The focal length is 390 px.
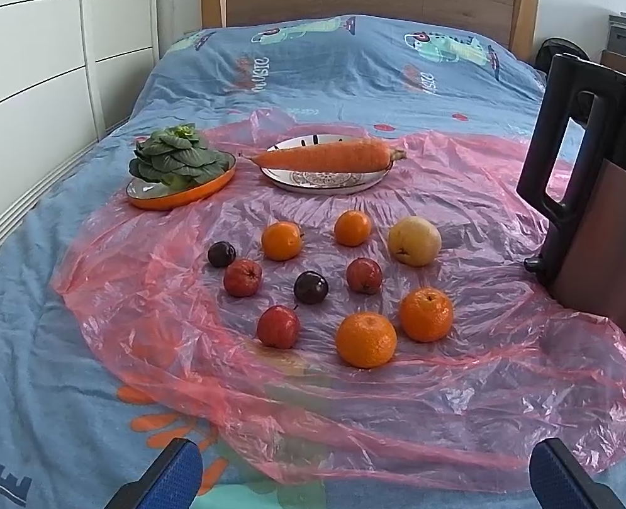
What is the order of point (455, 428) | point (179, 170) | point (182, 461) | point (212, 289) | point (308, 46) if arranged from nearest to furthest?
point (182, 461) < point (455, 428) < point (212, 289) < point (179, 170) < point (308, 46)

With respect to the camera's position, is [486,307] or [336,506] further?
[486,307]

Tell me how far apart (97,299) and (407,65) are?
116.7 cm

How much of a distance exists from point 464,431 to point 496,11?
6.333 feet

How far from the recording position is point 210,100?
1066 millimetres

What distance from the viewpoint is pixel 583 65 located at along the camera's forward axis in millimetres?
224

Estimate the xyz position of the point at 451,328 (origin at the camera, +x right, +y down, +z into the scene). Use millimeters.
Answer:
(115, 60, 303)

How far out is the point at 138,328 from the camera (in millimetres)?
299

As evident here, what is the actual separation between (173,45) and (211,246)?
1321 mm

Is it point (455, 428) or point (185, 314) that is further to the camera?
point (185, 314)

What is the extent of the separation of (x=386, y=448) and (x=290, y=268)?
205 millimetres

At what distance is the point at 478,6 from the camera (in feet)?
4.706

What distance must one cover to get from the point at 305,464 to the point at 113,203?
18.91 inches

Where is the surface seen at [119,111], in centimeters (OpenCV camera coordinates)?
(-81.6, -63.2, 140.5)

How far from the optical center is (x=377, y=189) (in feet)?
1.638

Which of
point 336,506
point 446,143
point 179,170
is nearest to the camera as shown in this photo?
point 336,506

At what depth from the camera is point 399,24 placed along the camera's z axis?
1.269m

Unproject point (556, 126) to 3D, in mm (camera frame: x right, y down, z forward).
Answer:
(192, -116, 261)

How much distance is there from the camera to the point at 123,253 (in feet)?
1.264

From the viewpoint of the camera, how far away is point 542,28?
1.457 meters

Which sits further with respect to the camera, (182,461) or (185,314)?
(185,314)

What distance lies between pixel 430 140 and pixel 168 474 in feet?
2.132

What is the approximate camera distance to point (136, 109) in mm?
1127
